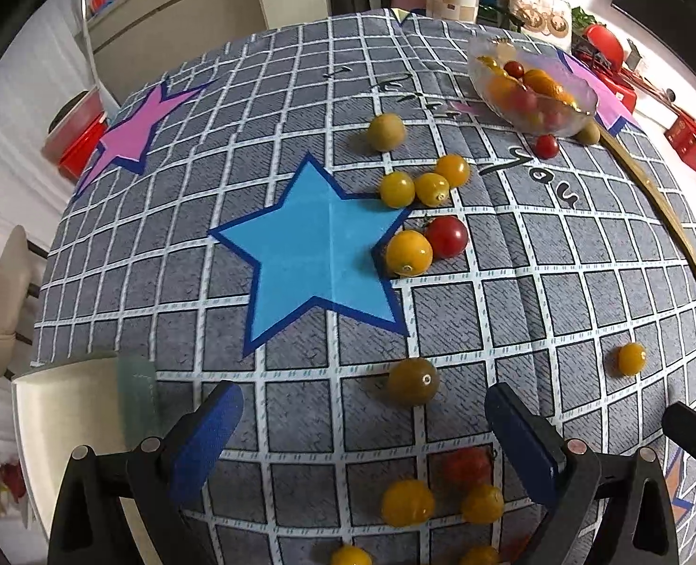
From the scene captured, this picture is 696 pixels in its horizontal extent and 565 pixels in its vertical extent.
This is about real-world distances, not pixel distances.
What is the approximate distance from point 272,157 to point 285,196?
0.143ft

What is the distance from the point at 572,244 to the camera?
0.150m

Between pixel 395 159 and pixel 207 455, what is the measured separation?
0.195 metres

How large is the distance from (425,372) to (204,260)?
146 mm

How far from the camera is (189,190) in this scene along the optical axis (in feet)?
0.647

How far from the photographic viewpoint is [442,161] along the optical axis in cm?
16.1

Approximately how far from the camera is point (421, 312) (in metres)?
0.145

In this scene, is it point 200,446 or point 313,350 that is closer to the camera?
point 200,446

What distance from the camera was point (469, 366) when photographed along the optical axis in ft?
0.434

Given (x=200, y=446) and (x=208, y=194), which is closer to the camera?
(x=200, y=446)

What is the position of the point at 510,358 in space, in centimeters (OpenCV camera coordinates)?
(8.5, 3.9, 13.1)

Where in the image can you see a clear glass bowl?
[532, 88]

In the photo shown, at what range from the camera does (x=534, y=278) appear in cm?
14.4

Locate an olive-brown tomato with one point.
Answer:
[412, 382]

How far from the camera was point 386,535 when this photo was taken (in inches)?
4.08

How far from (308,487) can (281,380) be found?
0.188ft

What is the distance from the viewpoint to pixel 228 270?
0.545 ft

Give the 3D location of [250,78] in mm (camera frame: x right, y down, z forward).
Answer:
(-114, -234, 259)

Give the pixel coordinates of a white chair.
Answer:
(76,430)

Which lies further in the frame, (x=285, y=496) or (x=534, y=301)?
(x=534, y=301)

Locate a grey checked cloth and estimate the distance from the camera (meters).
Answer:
(525, 307), 0.140 meters
